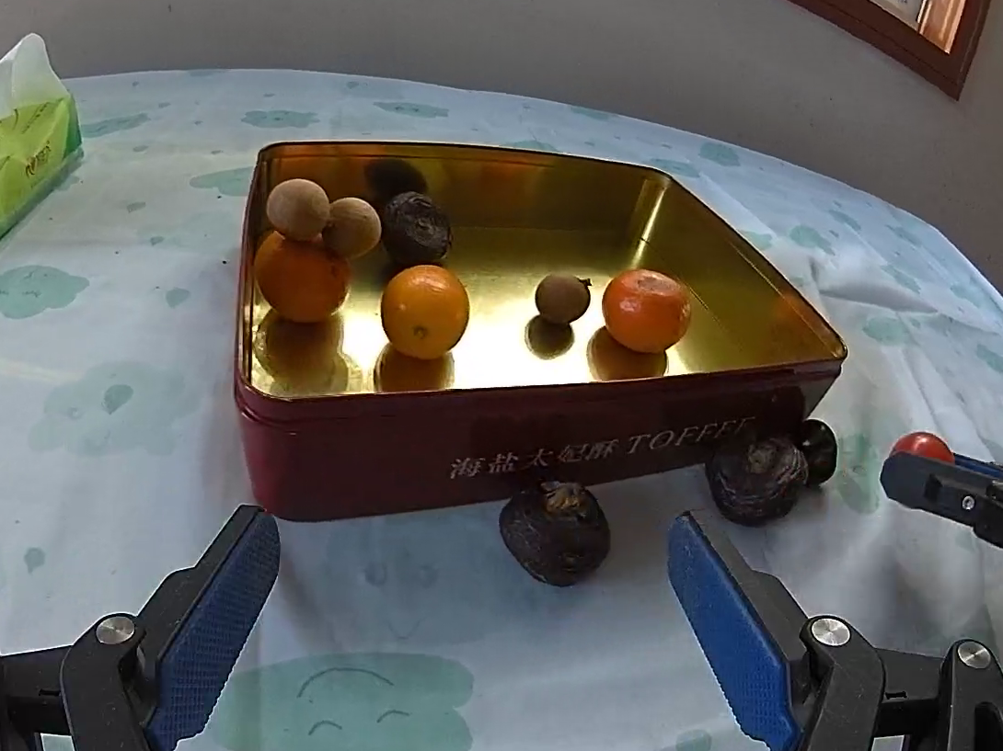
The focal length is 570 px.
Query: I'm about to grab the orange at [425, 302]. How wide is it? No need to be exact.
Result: The orange at [425, 302]: about 33 millimeters.
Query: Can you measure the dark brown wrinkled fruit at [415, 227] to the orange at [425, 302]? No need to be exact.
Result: Around 69 millimeters.
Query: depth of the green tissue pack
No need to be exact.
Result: Around 230 millimeters.
